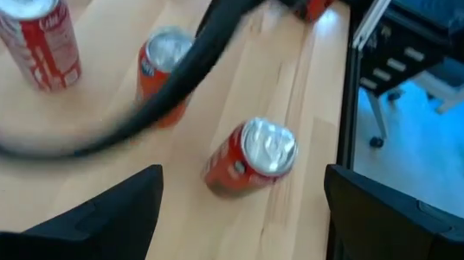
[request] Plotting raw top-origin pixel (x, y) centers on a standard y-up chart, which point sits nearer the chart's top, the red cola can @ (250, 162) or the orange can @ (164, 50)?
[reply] the red cola can
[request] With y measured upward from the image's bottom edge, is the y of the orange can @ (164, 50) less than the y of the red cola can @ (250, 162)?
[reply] no
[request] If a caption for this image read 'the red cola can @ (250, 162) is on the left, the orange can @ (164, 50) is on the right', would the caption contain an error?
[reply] yes
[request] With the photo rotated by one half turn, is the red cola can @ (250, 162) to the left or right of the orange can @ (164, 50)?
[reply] left
